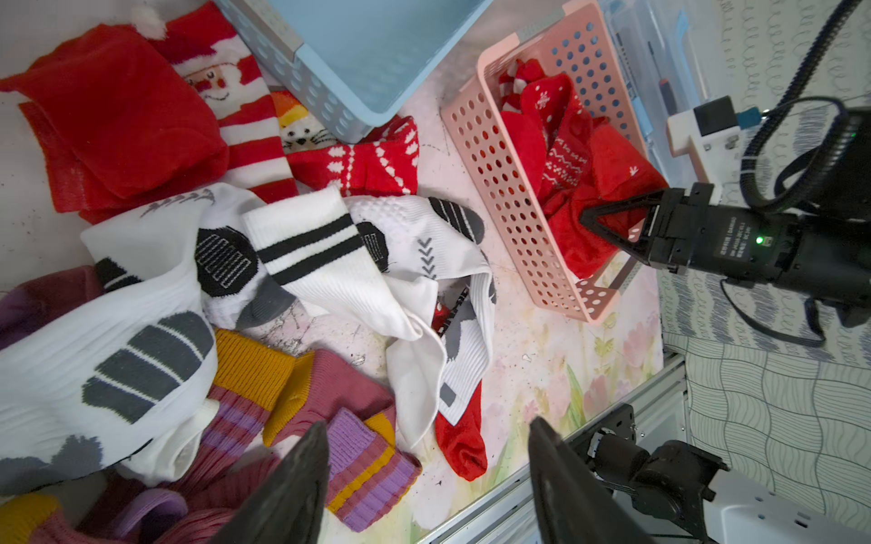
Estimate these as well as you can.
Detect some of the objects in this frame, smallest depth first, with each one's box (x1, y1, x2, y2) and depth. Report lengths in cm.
1. white and black sock: [0, 186, 221, 495]; 14.9 cm
2. white and black sock: [243, 187, 420, 340]; 22.0 cm
3. white and black sock: [95, 184, 295, 329]; 22.1 cm
4. red Santa sock: [133, 2, 298, 203]; 22.4 cm
5. purple and yellow sock: [169, 330, 314, 496]; 24.7 cm
6. red Santa sock: [287, 117, 419, 197]; 28.5 cm
7. purple and yellow sock: [327, 408, 421, 532]; 28.5 cm
8. white and black sock: [345, 195, 496, 425]; 29.0 cm
9. clear plastic container: [599, 0, 729, 188]; 35.5 cm
10. pink plastic basket: [441, 0, 646, 323]; 37.4 cm

